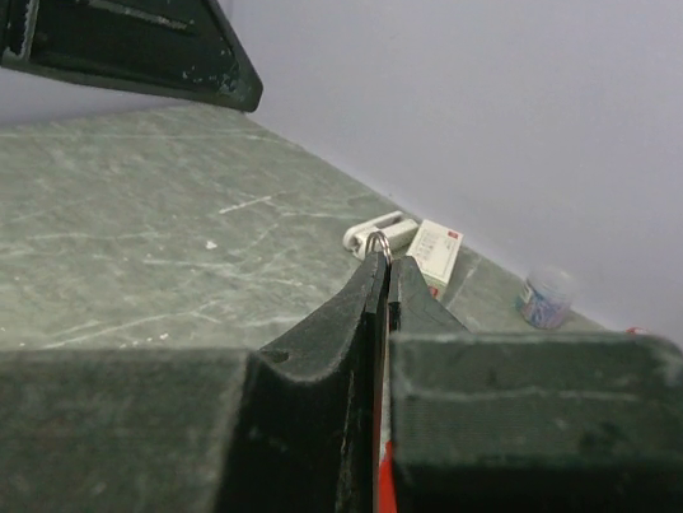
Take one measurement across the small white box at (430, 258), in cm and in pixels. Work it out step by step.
True span ≈ 5.4 cm
Opposite edges: (409, 251), (453, 266)
Span in the image = √((453 − 409)² + (266 − 251)²) = 46 px
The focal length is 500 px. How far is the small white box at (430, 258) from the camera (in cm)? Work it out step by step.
Distance = focal length × true span / span in the image = 500 × 5.4 / 46 = 58.7 cm
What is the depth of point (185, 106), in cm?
81.6
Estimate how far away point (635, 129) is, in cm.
56.8
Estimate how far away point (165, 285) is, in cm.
46.8
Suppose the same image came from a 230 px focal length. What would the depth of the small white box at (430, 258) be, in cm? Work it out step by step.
Distance = focal length × true span / span in the image = 230 × 5.4 / 46 = 27.0 cm
